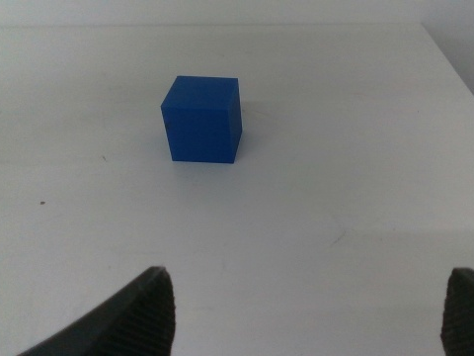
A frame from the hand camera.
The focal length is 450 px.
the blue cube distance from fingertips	24 cm
